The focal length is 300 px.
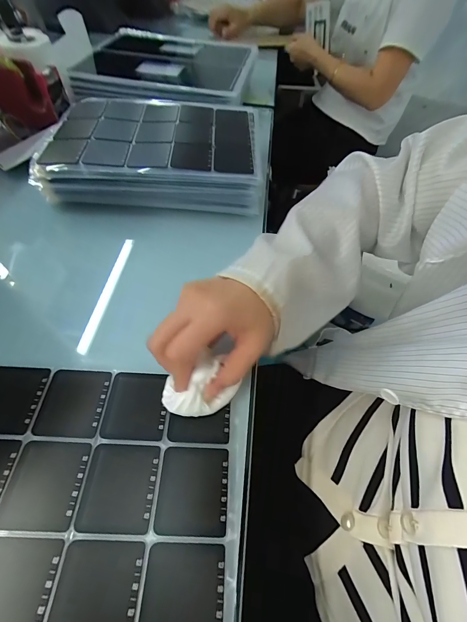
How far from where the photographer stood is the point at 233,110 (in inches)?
18.39

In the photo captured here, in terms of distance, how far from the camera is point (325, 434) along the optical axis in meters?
0.344

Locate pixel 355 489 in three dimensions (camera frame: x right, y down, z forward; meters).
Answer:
(0.116, 0.171, 0.287)

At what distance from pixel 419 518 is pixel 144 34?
102.3 centimetres

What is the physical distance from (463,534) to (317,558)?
148 mm

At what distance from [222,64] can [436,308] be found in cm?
65.3

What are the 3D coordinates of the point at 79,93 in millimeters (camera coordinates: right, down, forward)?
(-282, -398, 549)

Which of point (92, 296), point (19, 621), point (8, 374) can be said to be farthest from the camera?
point (92, 296)

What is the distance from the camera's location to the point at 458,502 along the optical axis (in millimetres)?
199

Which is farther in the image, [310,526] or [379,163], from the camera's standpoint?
[310,526]

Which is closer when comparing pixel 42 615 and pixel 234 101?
pixel 42 615

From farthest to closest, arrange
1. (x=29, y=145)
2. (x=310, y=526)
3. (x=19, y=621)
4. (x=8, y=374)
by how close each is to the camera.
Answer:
(x=29, y=145), (x=310, y=526), (x=8, y=374), (x=19, y=621)

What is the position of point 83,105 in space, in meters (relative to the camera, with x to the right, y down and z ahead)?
(-0.225, -0.307, 0.449)

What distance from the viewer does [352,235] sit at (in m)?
0.286

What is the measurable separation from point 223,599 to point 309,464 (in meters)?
0.167

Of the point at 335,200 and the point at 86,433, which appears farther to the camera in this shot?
the point at 335,200

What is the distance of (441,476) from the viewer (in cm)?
21.4

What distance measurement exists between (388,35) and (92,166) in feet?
2.485

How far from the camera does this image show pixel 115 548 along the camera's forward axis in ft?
0.646

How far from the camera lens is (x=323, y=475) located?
0.312 meters

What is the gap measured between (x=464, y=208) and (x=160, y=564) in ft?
1.125

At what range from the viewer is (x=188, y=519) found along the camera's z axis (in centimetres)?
20.9

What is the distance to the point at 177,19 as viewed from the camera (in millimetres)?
1058
